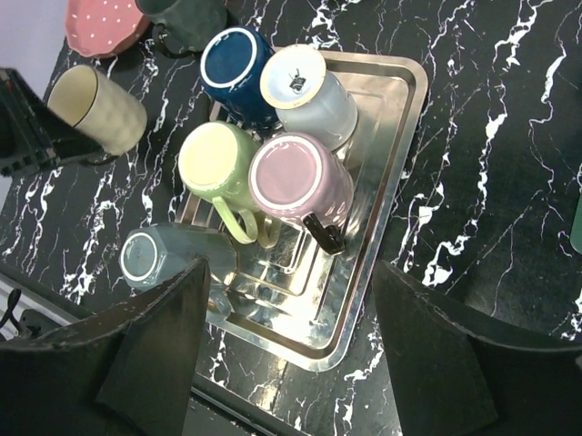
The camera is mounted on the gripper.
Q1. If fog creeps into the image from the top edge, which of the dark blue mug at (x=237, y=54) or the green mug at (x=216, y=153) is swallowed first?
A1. the dark blue mug

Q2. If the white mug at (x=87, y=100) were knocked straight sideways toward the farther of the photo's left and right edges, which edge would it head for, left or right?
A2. right

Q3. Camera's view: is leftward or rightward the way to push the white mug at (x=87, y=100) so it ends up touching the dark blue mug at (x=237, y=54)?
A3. rightward

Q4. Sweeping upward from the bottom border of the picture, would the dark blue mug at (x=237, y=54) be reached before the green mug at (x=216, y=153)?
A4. no

